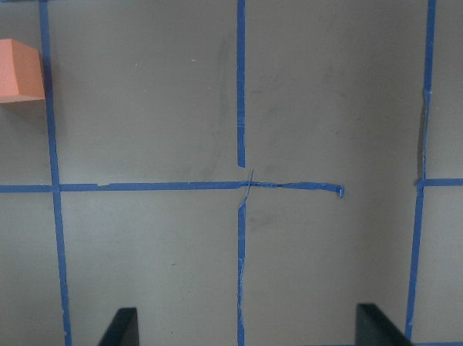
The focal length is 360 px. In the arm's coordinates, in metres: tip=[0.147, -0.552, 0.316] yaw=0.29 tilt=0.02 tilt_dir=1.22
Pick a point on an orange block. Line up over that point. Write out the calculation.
Orange block: pixel (5, 65)
Where the gripper would land: (225, 208)
Offset right in the picture ≈ -0.240 m
Offset up in the picture ≈ 0.175 m
Picture right, in the arm's axes = (cos(yaw), sin(yaw)) = (cos(0.29), sin(0.29)) = (0.958, 0.286)
Picture up, in the arm's axes = (-sin(yaw), cos(yaw)) = (-0.286, 0.958)
Move = offset right · picture right + offset up · picture up = -0.240 · (0.958, 0.286) + 0.175 · (-0.286, 0.958) = (-0.280, 0.099) m
Goal = tip + move = (0.147, -0.552) + (-0.280, 0.099) = (-0.133, -0.453) m
Length of the move = √((-0.280)² + 0.099²) = 0.297 m
Lined up before moving (within 0.02 m)? 0.297 ≥ 0.02, so no
